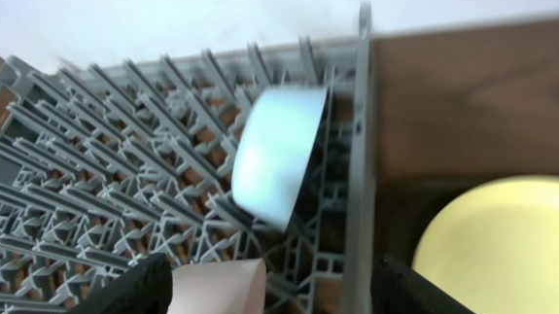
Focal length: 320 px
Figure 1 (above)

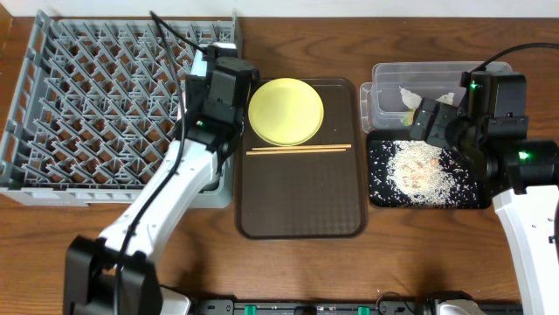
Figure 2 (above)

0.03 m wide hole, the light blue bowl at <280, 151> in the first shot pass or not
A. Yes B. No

B

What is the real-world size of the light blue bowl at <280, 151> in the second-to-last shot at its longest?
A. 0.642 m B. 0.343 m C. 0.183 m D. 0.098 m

D

